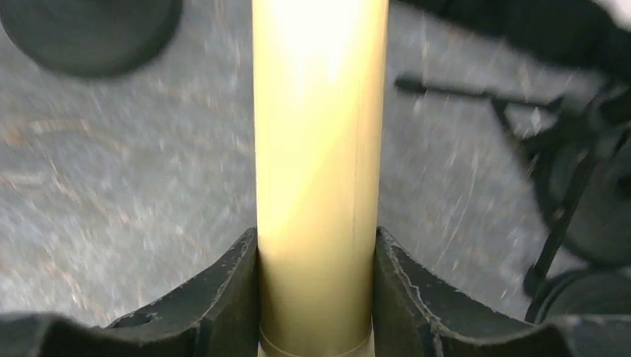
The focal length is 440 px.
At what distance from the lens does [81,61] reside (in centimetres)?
27.8

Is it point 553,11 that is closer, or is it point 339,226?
point 339,226

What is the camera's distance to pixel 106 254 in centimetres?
27.1

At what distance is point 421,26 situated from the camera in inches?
12.79

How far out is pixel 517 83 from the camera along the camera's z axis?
1.073ft

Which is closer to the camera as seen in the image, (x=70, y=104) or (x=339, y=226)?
(x=339, y=226)

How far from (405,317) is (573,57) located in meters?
0.315

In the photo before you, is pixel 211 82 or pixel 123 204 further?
pixel 211 82

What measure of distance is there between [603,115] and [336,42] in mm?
194

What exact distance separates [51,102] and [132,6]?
0.080 metres

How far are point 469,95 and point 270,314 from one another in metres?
0.252

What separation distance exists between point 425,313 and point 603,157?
0.208 m

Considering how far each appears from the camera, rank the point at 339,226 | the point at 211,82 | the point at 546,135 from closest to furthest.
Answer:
the point at 339,226 < the point at 546,135 < the point at 211,82

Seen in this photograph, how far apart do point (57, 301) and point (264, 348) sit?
19.9 centimetres

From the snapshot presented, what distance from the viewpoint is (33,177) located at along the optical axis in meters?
0.273

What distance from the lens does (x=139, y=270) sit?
0.890ft

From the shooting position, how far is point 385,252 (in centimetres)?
11.6

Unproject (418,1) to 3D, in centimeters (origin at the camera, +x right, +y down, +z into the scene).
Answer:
(7.3, -12.6, 31.4)

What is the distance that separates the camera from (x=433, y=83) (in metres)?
0.318

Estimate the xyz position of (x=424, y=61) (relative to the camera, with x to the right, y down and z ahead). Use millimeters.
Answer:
(79, -85, 320)

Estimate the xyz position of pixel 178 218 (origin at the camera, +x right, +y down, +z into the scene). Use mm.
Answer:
(-86, 26, 280)

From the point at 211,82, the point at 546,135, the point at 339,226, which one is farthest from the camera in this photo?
the point at 211,82

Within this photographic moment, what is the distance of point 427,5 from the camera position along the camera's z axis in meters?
0.314
